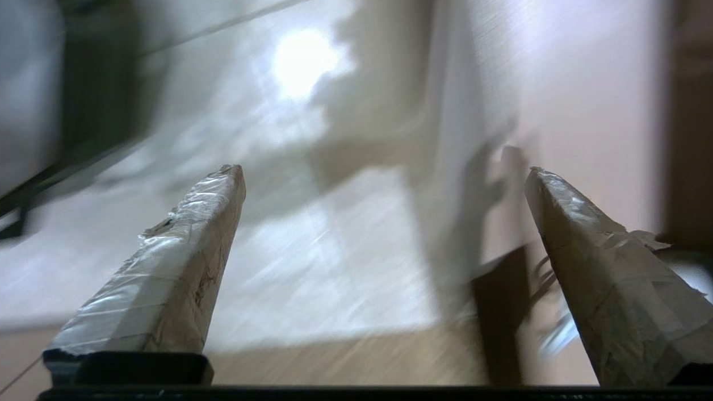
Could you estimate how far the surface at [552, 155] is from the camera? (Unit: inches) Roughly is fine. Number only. 18
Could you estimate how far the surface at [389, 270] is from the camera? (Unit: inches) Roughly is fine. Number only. 22
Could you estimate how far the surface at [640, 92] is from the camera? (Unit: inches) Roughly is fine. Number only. 16
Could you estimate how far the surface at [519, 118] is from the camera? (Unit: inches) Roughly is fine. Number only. 17
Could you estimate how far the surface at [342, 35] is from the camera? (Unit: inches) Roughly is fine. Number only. 16
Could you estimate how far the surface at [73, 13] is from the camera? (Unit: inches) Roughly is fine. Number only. 13
